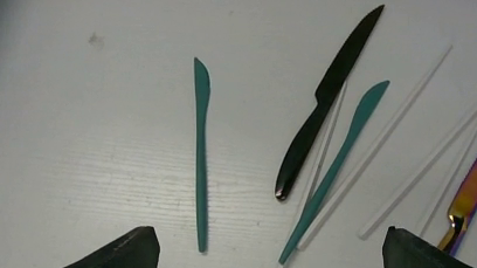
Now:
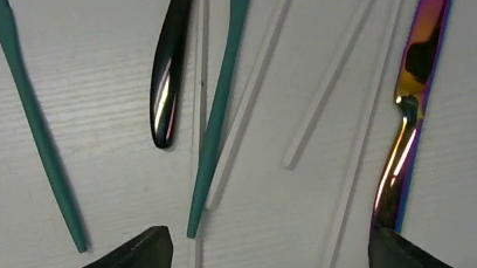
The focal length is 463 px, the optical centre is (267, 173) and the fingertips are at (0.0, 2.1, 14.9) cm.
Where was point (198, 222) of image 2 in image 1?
[288, 255]
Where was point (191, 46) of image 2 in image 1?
[317, 142]
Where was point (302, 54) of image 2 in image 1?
[390, 167]
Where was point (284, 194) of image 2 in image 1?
[354, 255]
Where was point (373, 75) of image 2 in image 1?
[436, 194]
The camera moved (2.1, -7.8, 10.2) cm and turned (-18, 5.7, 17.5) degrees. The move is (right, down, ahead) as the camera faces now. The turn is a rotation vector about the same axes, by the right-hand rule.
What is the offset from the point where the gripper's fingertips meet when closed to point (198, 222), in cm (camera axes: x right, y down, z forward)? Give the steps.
Match in image 1: (288, 255)
Lens distortion: small
Without the rotation = (288, 255) rotated by (18, -5.7, -17.5) degrees = (244, 107)
Disparity in y = 107 - 222 = -115 px
Pixels from centre = 107 - 173 = -66 px
Depth = (focal length * move down - pixels from centre * move ahead) / disparity = (463 * (-7.8) - (-66) * 10.2) / (-115) = (-3611.4 - (-673.2)) / (-115) = -2938.2 / (-115) = 25.5 cm
Right of the camera = (x - centre x) * depth / focal length = (198 - 267) * 25.5 / 463 = -3.8 cm
Down from the camera = (y - centre y) * depth / focal length = (222 - 173) * 25.5 / 463 = 2.7 cm
From the fingertips = (right, down, depth) - fingertips = (-3.8, 2.7, 25.5) - (0.0, 2.1, 14.9) = (-3.8, 0.6, 10.6) cm
Between the fingers? no
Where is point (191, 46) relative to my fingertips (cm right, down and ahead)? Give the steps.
Match in image 1: (317, 142)
Lens distortion: small
Without the rotation = (317, 142) rotated by (18, -5.7, -17.5) degrees = (237, -18)
Disparity in y = -18 - 46 = -64 px
Pixels from centre = -18 - 173 = -191 px
Depth = (focal length * move down - pixels from centre * move ahead) / disparity = (463 * (-7.8) - (-191) * 10.2) / (-64) = (-3611.4 - (-1948.2)) / (-64) = -1663.2 / (-64) = 26.0 cm
Right of the camera = (x - centre x) * depth / focal length = (191 - 267) * 26.0 / 463 = -4.3 cm
Down from the camera = (y - centre y) * depth / focal length = (46 - 173) * 26.0 / 463 = -7.1 cm
From the fingertips = (right, down, depth) - fingertips = (-4.3, -7.1, 26.0) - (0.0, 2.1, 14.9) = (-4.3, -9.2, 11.1) cm
Between the fingers? no
